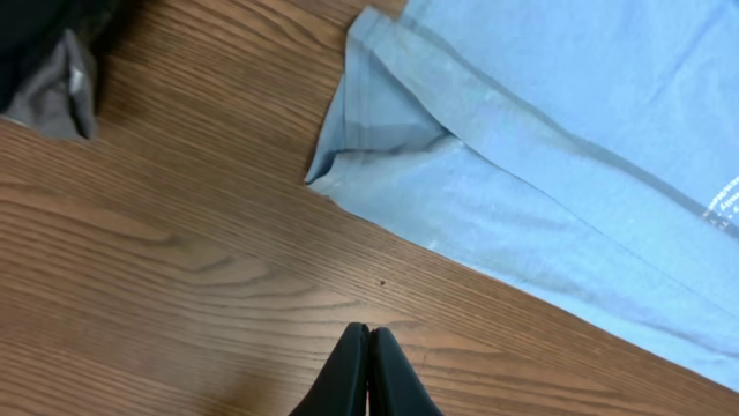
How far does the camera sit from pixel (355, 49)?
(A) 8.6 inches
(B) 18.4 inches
A
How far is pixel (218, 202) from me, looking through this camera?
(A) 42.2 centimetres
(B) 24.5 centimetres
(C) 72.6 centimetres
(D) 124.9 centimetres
B
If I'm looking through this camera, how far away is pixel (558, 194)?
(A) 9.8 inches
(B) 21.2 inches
A
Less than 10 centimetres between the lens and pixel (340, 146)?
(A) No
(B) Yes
A
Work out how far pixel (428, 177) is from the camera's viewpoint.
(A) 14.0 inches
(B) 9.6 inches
B
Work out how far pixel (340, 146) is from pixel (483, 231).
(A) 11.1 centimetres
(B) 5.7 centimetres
A
